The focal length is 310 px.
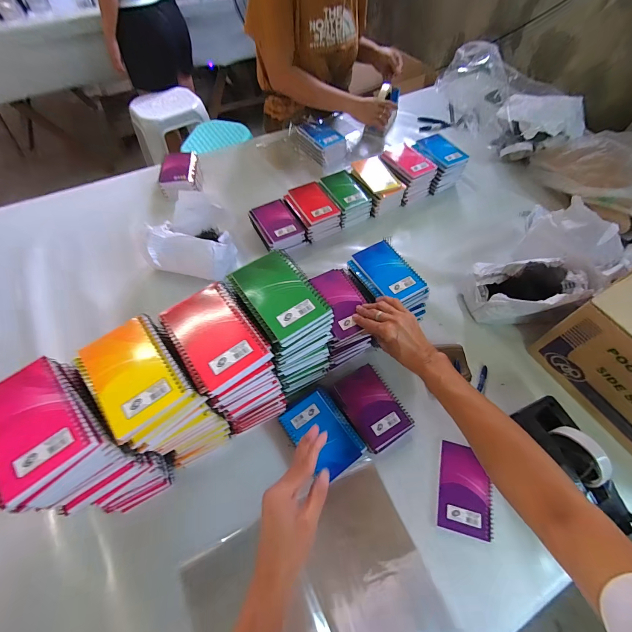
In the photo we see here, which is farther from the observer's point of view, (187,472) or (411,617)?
(187,472)

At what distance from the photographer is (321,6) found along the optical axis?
2.839ft

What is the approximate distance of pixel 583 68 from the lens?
3.651 ft

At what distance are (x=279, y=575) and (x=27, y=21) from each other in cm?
272.8

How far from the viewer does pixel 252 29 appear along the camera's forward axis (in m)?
0.87

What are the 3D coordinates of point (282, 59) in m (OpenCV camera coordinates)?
(-0.097, -0.751, 0.910)

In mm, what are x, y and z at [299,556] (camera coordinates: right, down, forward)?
(-16, 235, 304)

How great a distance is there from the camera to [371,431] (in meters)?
0.54

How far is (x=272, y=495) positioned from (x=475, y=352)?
49.2cm

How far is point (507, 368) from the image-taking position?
618 millimetres

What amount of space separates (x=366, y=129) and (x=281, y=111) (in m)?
0.30

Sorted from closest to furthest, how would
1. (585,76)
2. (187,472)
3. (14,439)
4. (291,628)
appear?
(14,439), (291,628), (187,472), (585,76)

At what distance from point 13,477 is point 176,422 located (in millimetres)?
148

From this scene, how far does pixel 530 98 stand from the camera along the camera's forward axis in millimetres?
884

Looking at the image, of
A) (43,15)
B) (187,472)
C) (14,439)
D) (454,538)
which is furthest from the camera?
(43,15)

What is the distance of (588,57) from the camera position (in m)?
1.09

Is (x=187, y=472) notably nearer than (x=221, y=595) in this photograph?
No

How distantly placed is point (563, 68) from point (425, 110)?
1.778 feet

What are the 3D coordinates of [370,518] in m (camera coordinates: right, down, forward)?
(0.087, 0.321, 0.494)

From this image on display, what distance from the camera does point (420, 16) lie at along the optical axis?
1593mm

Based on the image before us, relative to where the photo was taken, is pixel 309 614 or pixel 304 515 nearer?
pixel 304 515

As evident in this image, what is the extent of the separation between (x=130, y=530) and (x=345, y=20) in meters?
1.35

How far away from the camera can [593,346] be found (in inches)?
20.20
